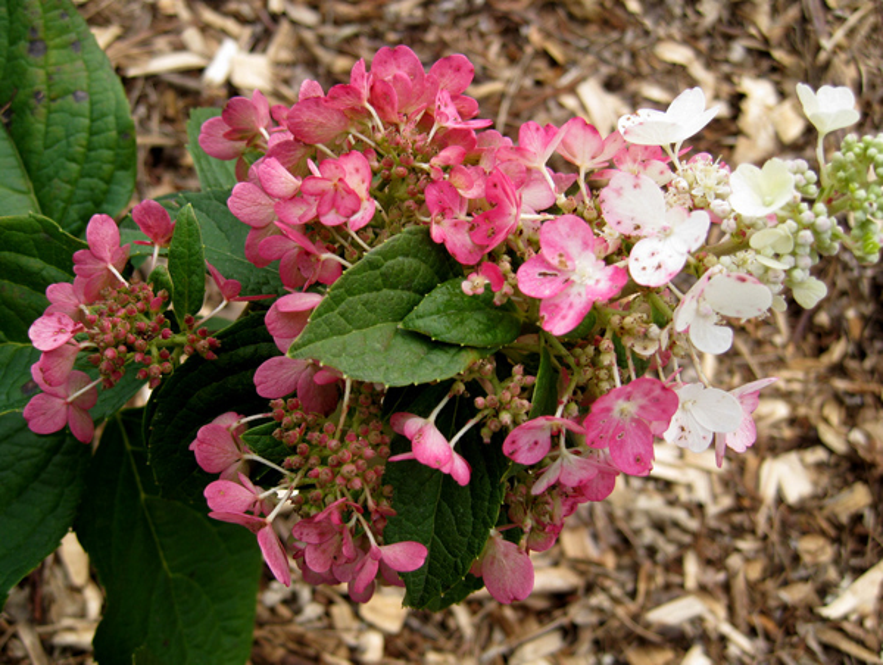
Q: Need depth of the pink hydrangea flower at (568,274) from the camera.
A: 227 millimetres
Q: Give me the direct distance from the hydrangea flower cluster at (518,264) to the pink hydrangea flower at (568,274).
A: 29 millimetres
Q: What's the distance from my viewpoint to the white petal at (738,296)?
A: 220 millimetres
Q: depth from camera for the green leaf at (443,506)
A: 261 millimetres
